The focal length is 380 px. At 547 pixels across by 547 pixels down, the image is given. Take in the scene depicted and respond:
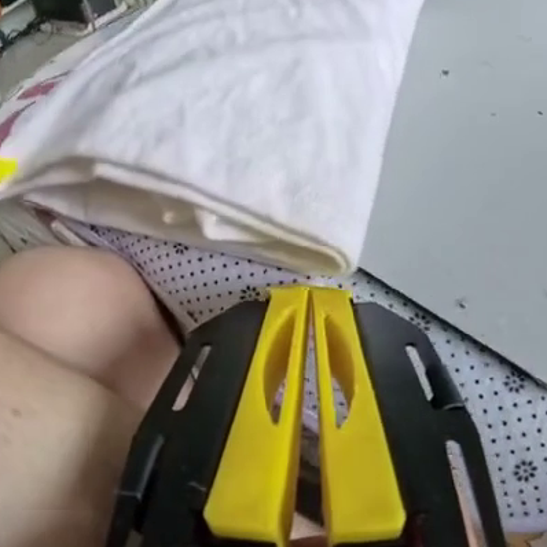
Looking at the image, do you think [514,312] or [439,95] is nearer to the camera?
[514,312]

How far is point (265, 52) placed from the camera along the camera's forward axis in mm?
204

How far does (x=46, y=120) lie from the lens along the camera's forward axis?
9.75 inches

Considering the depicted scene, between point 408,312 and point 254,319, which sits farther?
point 408,312

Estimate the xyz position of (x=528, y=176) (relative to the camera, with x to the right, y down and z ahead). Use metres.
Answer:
(0.147, -0.059, 0.190)

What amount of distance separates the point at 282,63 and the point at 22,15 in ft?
7.53

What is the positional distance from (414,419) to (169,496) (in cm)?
5.0

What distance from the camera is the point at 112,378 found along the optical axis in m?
0.18

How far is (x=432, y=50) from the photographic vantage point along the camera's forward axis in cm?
26.1

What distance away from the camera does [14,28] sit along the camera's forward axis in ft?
5.19

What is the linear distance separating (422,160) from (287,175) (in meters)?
0.09

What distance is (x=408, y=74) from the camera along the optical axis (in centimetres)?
24.3

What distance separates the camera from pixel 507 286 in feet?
0.52

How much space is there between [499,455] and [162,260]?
0.19 meters

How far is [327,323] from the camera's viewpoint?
0.10 metres

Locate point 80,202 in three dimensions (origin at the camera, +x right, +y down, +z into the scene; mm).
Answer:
(-120, -44, 224)

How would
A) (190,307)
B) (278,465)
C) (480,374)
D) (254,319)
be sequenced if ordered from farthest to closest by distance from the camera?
(190,307) → (480,374) → (254,319) → (278,465)

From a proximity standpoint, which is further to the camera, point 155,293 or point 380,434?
point 155,293

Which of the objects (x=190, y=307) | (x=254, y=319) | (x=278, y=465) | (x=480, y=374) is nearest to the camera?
(x=278, y=465)

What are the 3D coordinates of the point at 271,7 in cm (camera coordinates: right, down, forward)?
(-0.5, -18.2, 23.1)

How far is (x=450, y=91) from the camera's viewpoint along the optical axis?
0.23 metres

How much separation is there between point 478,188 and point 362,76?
9.0 cm

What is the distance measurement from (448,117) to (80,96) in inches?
9.78
